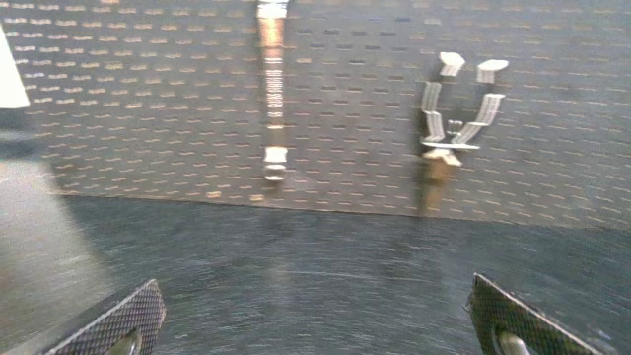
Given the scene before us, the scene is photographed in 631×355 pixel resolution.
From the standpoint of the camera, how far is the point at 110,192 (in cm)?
39.2

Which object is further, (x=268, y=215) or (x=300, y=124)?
(x=268, y=215)

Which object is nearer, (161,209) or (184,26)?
(184,26)

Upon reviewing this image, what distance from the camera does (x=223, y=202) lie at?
1.265ft

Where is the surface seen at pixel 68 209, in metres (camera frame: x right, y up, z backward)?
(-0.280, -0.036, -0.370)

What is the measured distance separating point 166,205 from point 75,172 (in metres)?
0.118

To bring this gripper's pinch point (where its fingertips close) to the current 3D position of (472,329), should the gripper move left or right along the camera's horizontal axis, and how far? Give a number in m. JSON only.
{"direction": "right", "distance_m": 0.130}

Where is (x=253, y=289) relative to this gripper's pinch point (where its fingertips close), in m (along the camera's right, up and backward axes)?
(-0.048, -0.062, -0.184)

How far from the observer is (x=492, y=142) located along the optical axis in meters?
0.329

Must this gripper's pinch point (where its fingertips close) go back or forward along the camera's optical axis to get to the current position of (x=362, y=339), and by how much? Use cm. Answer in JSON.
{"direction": "forward", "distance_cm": 14.6}

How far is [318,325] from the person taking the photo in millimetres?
251

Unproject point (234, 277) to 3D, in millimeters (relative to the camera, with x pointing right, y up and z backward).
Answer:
(-68, -90, -291)

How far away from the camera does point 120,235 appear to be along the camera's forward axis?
33.4cm

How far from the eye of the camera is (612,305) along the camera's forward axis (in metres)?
0.274

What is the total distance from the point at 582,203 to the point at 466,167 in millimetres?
139

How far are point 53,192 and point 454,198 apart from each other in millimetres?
487

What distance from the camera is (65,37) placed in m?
0.314

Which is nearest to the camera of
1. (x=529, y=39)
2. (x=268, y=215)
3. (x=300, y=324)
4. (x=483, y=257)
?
(x=300, y=324)

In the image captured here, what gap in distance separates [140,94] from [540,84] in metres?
0.398

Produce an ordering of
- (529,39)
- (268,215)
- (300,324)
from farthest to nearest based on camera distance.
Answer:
(268,215)
(529,39)
(300,324)

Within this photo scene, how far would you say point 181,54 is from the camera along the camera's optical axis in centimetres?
31.3

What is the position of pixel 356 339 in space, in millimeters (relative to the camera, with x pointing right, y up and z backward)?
(36, -123, -242)

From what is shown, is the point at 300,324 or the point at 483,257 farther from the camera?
the point at 483,257

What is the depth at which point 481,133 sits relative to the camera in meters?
0.326

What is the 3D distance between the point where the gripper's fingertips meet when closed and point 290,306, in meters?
0.184

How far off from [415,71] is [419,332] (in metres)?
0.230
